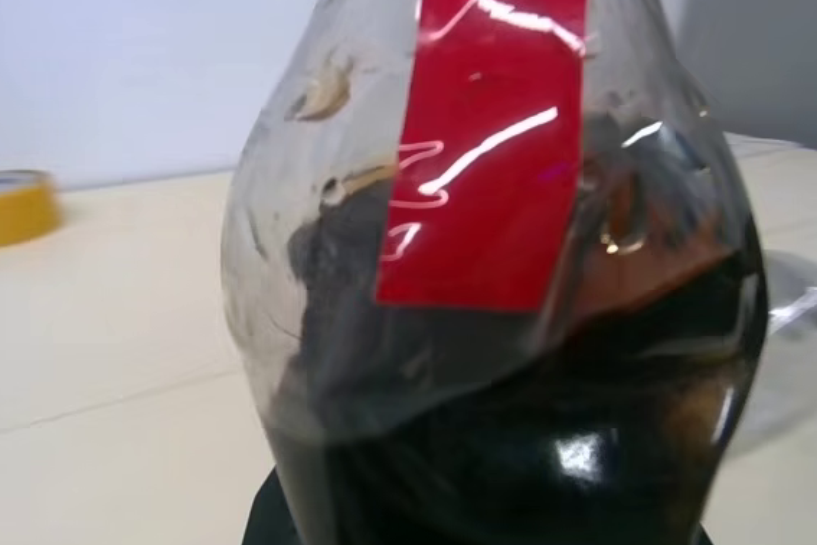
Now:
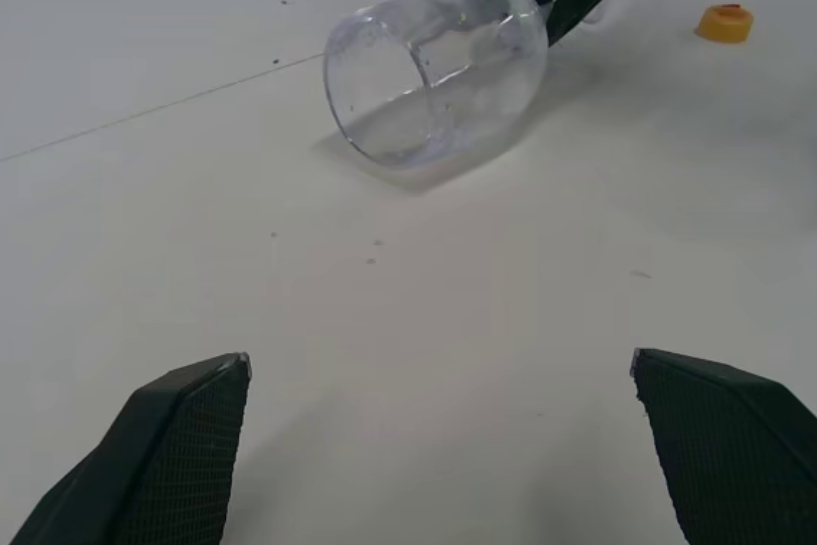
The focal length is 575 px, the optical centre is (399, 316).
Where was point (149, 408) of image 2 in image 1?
on the gripper
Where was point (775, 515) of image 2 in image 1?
on the gripper
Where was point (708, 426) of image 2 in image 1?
on the gripper
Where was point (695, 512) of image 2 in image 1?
on the gripper
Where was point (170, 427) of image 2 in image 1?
on the gripper
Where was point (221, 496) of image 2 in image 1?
on the gripper
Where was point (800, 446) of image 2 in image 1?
on the gripper
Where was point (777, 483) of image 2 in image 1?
on the gripper
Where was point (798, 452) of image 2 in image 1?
on the gripper
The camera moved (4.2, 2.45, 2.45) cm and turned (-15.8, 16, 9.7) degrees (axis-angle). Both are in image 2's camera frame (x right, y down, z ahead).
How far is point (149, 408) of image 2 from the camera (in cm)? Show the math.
Same point in image 1: it moves with the camera, so can't triangulate
Estimated depth ≈ 7.2 cm
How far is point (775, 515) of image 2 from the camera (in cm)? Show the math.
Same point in image 1: it moves with the camera, so can't triangulate
Estimated depth ≈ 6.6 cm
